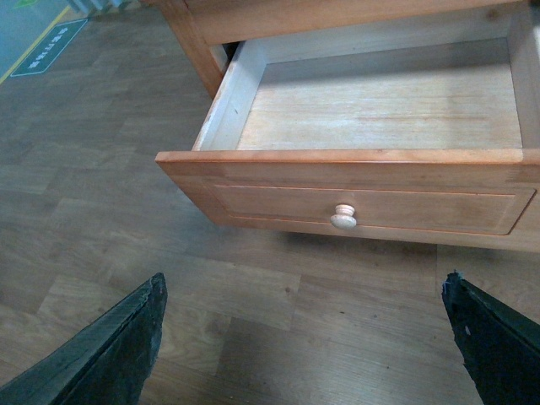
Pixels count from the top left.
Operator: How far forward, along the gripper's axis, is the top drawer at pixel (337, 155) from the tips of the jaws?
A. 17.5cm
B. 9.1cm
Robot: A
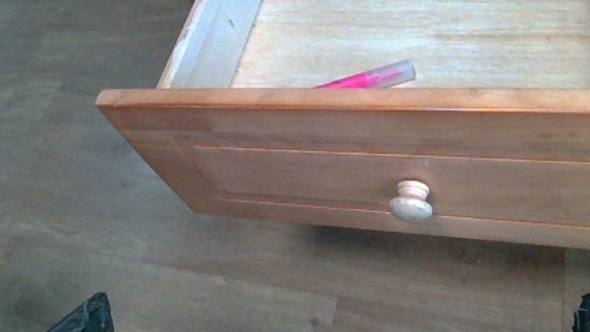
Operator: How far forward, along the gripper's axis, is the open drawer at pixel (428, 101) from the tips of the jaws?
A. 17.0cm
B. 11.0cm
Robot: A
